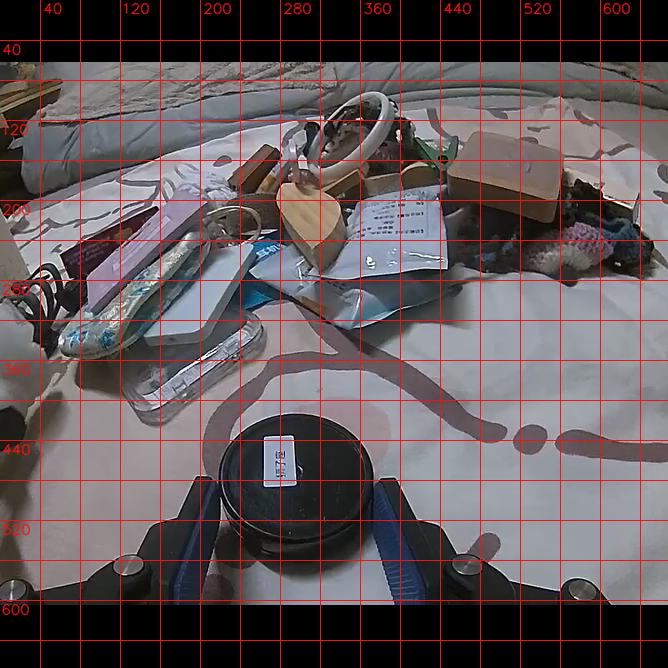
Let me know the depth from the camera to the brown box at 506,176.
19.8 centimeters
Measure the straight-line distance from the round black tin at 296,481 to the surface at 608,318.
16.1 centimeters
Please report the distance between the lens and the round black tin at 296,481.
11.1 centimeters
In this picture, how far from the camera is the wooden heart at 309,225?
20.7 centimeters
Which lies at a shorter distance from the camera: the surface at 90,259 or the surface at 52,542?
The surface at 52,542
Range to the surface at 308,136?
29.2 centimeters
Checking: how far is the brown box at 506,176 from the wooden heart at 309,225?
11.2 centimeters
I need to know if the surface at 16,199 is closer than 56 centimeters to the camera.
No
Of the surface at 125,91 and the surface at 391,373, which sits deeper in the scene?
The surface at 125,91
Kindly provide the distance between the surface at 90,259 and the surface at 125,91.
70.2 centimeters
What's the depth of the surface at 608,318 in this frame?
16.2 centimeters
